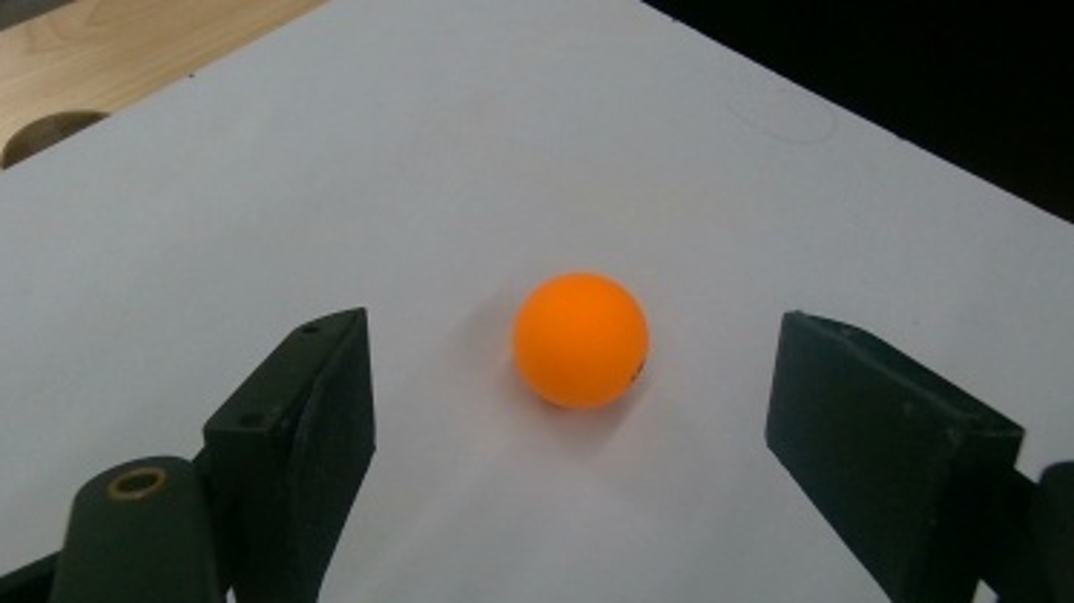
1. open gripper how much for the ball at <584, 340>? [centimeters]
4 cm.
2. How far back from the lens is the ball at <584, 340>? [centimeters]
17 cm.
